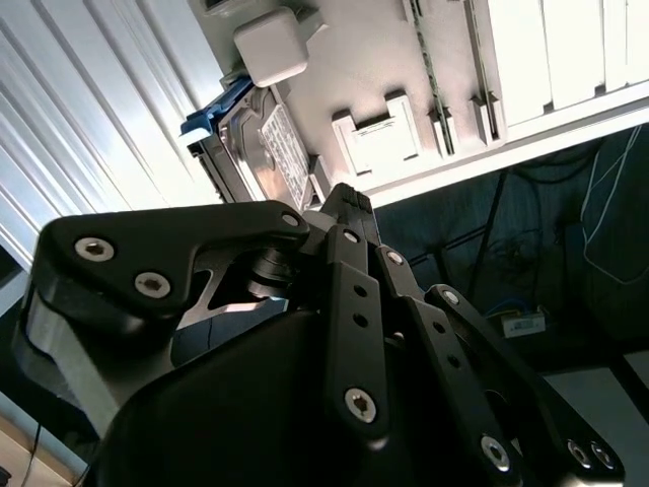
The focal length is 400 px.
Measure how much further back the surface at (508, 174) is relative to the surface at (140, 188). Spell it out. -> Eighty-one centimetres
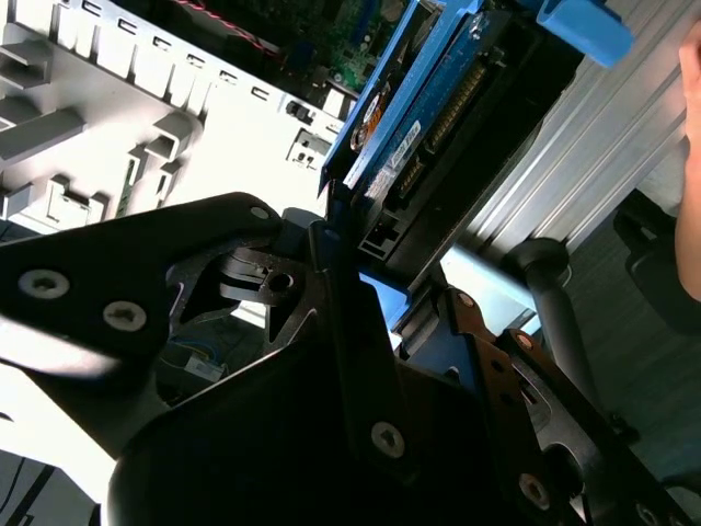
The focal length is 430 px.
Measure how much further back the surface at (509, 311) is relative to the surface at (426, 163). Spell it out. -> Forty-two centimetres
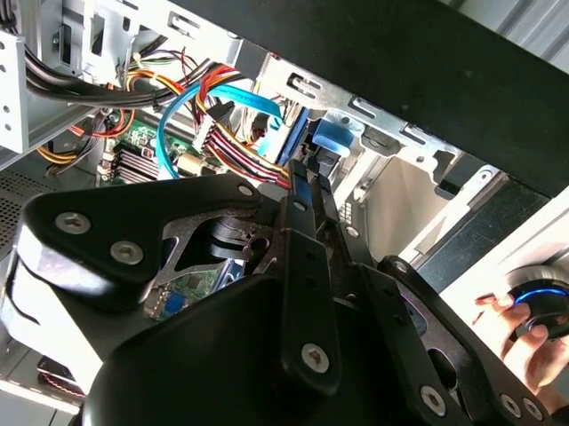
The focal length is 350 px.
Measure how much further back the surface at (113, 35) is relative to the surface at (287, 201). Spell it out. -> Twelve centimetres
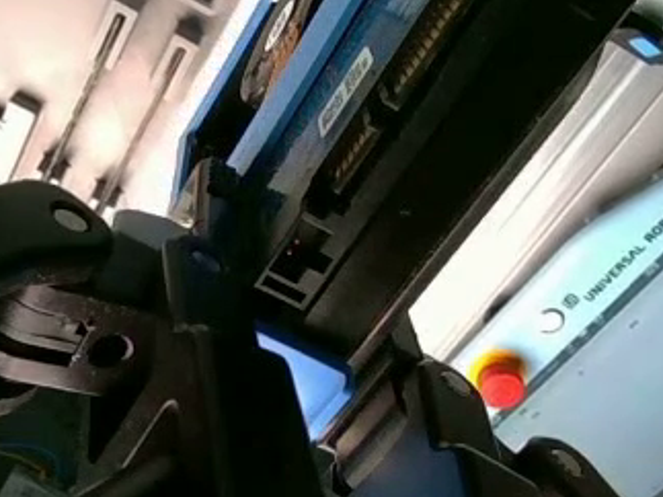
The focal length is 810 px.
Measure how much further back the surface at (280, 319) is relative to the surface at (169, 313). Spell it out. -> Three centimetres
